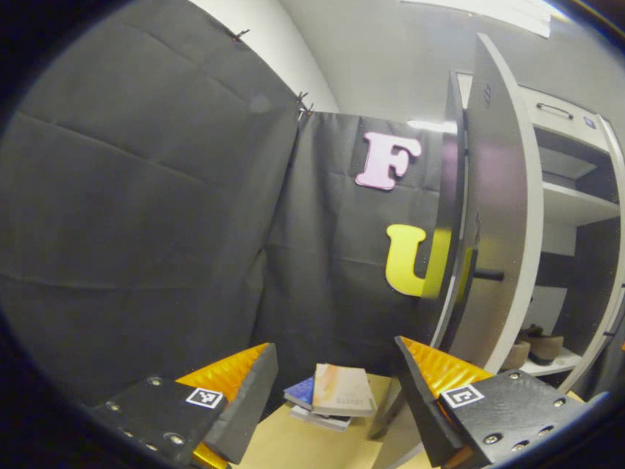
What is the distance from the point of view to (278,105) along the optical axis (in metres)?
1.023

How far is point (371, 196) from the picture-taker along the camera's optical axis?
1017 mm

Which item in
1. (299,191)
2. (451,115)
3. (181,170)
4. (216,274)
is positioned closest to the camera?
(451,115)

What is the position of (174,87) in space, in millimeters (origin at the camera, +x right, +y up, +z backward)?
(-444, 508, -501)

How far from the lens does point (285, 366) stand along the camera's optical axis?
38.33 inches

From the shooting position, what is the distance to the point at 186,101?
567 mm

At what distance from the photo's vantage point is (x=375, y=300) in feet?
3.088

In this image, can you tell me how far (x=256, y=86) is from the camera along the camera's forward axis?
2.763ft

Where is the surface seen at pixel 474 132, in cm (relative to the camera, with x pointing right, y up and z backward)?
(29.6, 21.1, -31.8)

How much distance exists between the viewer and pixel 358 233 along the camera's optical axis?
3.282 ft

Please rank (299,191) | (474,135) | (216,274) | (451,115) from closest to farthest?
(474,135), (451,115), (216,274), (299,191)

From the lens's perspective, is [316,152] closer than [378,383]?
No

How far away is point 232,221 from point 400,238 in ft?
2.259

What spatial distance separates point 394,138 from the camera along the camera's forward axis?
1.037m

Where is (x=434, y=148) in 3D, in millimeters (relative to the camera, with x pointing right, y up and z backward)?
(595, 478, -970)

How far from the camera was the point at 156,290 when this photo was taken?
62.3 centimetres

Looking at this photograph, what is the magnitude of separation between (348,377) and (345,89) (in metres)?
3.109

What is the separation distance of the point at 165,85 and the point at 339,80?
245.9cm

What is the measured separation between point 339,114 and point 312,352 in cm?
141.7

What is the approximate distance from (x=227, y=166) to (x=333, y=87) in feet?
7.915

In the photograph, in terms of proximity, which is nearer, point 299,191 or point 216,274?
point 216,274

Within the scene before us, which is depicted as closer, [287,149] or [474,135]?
[474,135]

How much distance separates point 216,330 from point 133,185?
27.18 inches
